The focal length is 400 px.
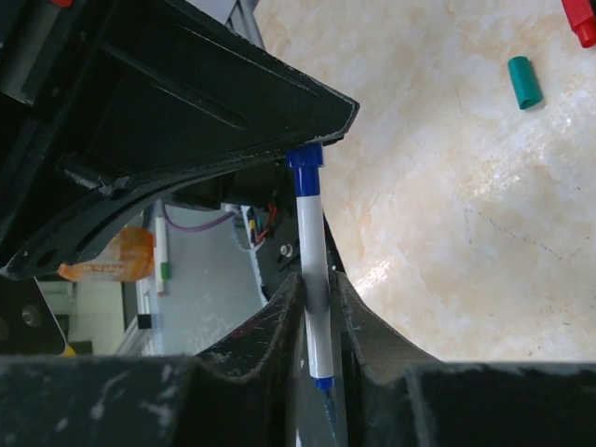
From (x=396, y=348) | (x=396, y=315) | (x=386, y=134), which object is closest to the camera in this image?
(x=396, y=348)

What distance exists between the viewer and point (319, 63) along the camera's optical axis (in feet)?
1.365

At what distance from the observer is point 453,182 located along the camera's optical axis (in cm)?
27.2

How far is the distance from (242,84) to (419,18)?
24.3 centimetres

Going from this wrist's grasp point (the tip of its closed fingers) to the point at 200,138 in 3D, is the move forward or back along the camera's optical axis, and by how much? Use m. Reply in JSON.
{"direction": "back", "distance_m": 0.019}

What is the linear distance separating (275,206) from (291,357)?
0.351 meters

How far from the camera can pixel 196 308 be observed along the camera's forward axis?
1.997 feet

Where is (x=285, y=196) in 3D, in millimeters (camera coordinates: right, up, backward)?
(-12, 29, -429)

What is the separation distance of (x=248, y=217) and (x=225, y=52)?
37.2 centimetres

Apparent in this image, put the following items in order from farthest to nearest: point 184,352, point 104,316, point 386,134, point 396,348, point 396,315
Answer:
point 104,316, point 184,352, point 386,134, point 396,315, point 396,348

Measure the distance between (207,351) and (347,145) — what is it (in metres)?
0.311

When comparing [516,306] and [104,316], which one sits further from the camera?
[104,316]

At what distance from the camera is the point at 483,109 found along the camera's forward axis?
257 millimetres

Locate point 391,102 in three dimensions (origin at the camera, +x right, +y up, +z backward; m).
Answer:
(0.078, 0.100, -0.328)

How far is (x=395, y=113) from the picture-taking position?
1.060ft

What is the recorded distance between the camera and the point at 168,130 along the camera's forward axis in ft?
0.425

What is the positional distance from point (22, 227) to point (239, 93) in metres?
0.075

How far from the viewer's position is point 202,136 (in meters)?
0.130

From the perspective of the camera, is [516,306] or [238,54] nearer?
[238,54]

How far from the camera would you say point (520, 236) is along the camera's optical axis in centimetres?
23.1

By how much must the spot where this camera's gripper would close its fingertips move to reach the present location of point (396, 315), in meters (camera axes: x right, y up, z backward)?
(0.068, -0.049, -0.156)

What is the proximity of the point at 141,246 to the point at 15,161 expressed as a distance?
2.226 feet

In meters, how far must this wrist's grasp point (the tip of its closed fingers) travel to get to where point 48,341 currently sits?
0.122

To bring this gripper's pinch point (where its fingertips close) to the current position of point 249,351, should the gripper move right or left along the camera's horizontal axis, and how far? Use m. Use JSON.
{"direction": "left", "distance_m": 0.017}

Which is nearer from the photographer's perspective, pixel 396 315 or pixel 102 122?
pixel 102 122

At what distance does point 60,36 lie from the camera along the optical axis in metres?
0.112

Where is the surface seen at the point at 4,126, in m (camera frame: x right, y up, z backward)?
(-0.081, 0.027, -0.118)
